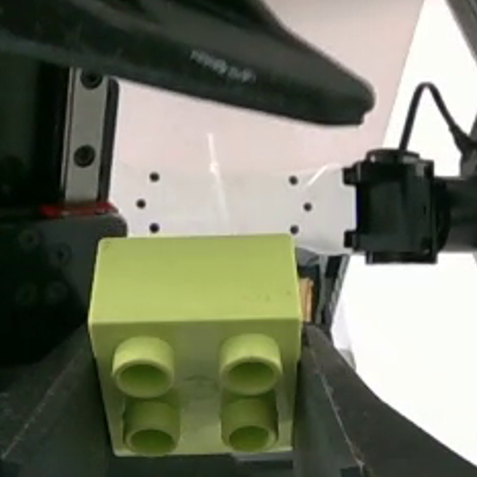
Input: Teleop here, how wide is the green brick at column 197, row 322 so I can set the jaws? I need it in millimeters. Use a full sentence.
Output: Measured across, the green brick at column 197, row 322 comes to 32mm.
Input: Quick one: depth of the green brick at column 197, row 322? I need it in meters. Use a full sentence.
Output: The estimated depth of the green brick at column 197, row 322 from the camera is 0.117m.
